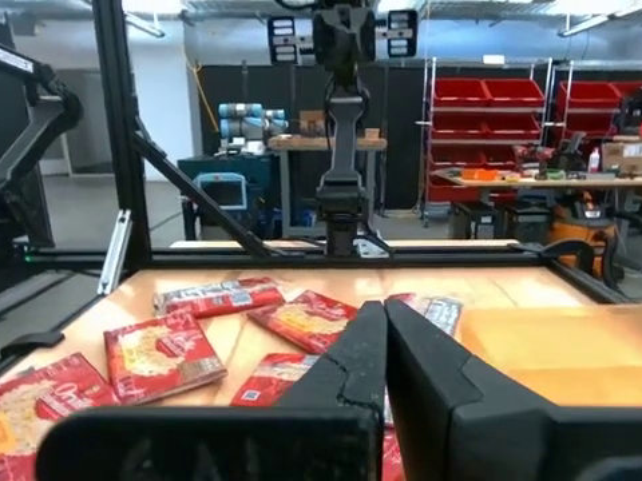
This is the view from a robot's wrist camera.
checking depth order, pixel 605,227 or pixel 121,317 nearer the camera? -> Pixel 121,317
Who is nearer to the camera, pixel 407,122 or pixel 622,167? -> Pixel 622,167
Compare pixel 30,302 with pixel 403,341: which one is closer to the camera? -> Pixel 403,341
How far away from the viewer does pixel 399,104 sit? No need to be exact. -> 4.5 m
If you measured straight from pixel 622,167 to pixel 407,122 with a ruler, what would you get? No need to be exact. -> 2.1 m
